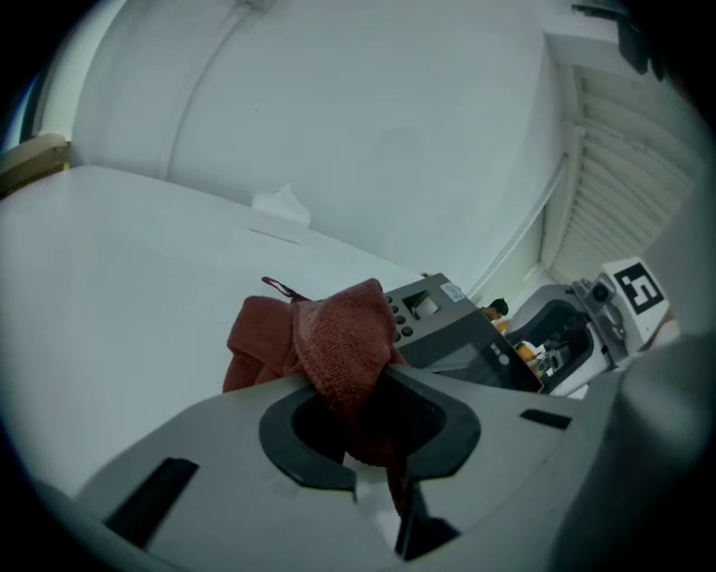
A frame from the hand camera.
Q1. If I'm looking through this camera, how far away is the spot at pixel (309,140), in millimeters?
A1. Approximately 325 mm.

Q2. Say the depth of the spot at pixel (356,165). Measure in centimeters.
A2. Approximately 41.2 cm.

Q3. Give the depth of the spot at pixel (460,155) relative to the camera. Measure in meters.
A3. Approximately 0.493 m.

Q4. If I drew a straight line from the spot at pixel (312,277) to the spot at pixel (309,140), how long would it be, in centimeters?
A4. Approximately 35.3 cm.

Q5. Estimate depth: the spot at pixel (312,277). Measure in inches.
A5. Approximately 9.6 in.

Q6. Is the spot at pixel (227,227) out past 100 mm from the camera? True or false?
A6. True.

